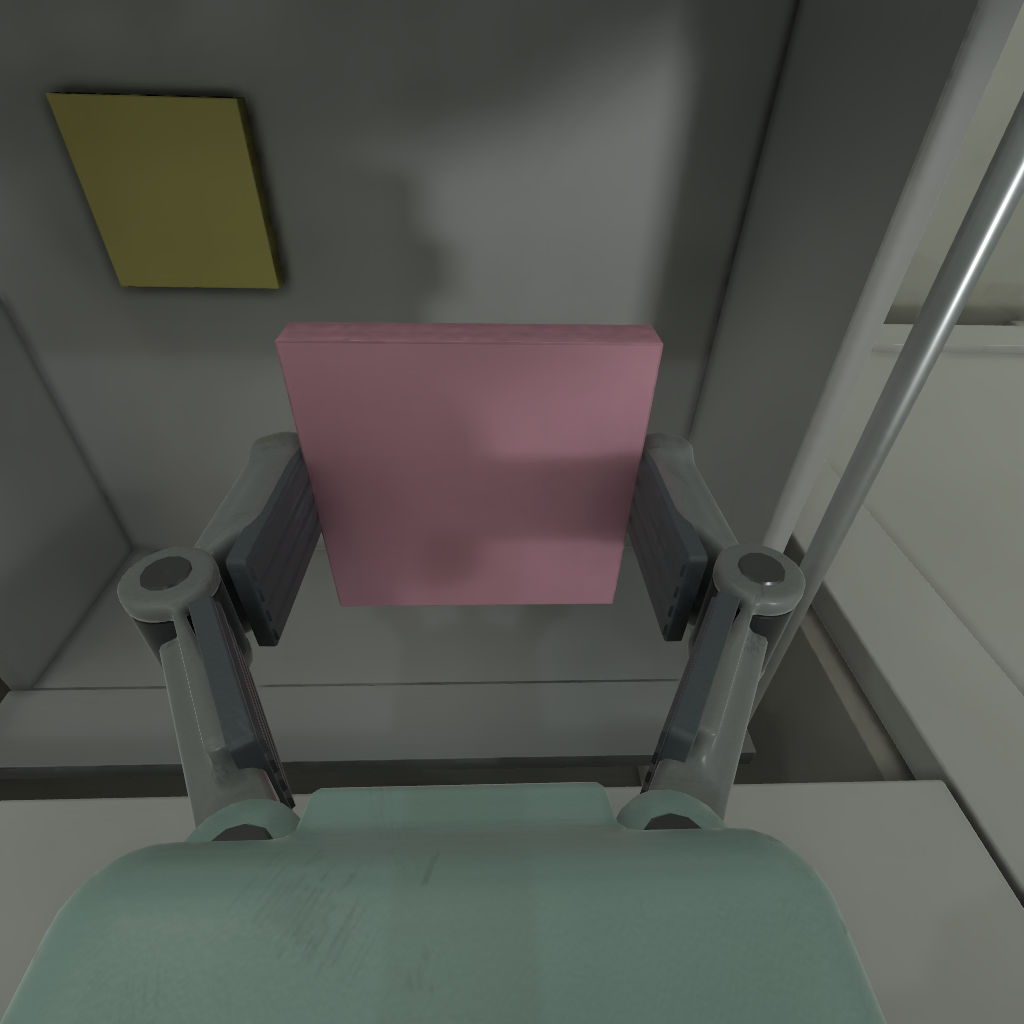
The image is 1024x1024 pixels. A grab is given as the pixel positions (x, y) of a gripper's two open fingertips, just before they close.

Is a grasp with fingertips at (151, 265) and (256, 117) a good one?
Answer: No

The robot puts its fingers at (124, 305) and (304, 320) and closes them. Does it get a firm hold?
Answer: No

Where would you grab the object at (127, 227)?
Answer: [[81, 196], [281, 198]]

